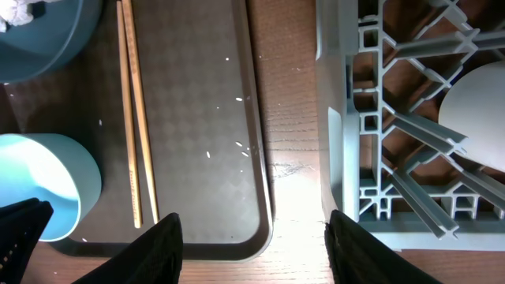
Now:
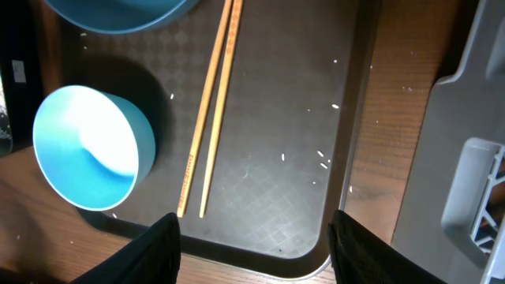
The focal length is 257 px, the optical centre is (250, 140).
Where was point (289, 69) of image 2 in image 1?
[191, 75]
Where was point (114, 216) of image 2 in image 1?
[84, 240]
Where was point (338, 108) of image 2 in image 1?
[242, 100]
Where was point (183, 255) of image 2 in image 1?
on the gripper
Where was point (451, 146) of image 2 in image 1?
[326, 115]
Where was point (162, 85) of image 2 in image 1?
[88, 115]
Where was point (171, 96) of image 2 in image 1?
[100, 122]
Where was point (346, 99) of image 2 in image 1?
[245, 91]
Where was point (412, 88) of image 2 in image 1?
[300, 68]
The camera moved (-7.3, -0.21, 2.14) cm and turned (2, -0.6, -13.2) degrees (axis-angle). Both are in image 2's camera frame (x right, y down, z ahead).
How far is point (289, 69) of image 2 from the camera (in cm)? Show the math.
Same point in image 1: (191, 75)
Lens distortion: small
With the camera's turn undone = (191, 75) rotated by (-2, 0.6, 13.2) degrees = (210, 73)
Disparity in x = 210 - 289 = -79 px
Pixels from centre = 210 - 250 = -40 px
Depth = (focal length * move right - pixels from centre * move ahead) / disparity = (257 * (-7.3) - (-40) * 2.14) / (-79) = (-1876.1 - (-85.6)) / (-79) = -1790.5 / (-79) = 22.7 cm
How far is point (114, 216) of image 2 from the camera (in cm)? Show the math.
Same point in image 1: (84, 240)
Lens distortion: small
With the camera's turn undone = (84, 240) rotated by (-2, 0.6, 13.2) degrees = (66, 209)
Disparity in x = 66 - 114 = -48 px
Pixels from centre = 66 - 250 = -184 px
Depth = (focal length * move right - pixels from centre * move ahead) / disparity = (257 * (-7.3) - (-184) * 2.14) / (-48) = (-1876.1 - (-393.76)) / (-48) = -1482.34 / (-48) = 30.9 cm
